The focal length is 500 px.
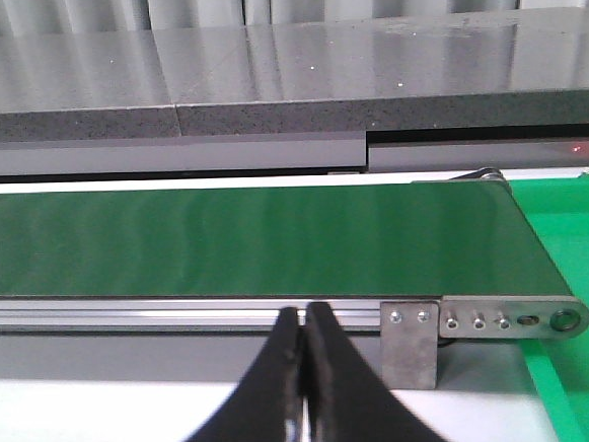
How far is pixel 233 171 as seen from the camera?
0.63m

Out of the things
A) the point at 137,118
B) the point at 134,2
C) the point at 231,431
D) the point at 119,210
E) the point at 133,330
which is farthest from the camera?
the point at 134,2

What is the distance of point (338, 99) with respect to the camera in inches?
22.05

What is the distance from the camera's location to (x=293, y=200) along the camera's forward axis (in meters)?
0.41

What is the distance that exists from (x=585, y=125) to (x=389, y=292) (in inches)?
16.33

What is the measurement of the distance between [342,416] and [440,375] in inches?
11.18

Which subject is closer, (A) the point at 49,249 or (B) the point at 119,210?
(A) the point at 49,249

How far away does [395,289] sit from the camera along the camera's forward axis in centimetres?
29.9

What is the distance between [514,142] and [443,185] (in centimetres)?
22.4

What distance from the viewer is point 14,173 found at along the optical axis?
66.0 cm

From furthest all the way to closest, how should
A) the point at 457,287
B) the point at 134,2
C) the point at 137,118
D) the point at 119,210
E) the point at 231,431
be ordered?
the point at 134,2, the point at 137,118, the point at 119,210, the point at 457,287, the point at 231,431

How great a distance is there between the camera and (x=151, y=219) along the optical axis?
0.40 metres

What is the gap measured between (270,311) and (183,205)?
0.15 meters

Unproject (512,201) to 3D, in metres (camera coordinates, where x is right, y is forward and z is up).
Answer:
(0.167, 0.383, 0.015)

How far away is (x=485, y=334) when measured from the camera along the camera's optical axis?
0.952 feet

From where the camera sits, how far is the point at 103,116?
0.59 metres

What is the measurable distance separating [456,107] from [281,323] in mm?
504

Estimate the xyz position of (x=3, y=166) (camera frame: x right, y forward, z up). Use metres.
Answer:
(-0.377, 0.656, 0.071)

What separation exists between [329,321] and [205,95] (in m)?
0.55

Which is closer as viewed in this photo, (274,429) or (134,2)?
(274,429)

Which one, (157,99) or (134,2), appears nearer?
(157,99)

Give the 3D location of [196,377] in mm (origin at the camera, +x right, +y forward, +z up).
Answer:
(-67, 346, -106)

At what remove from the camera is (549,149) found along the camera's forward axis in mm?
581
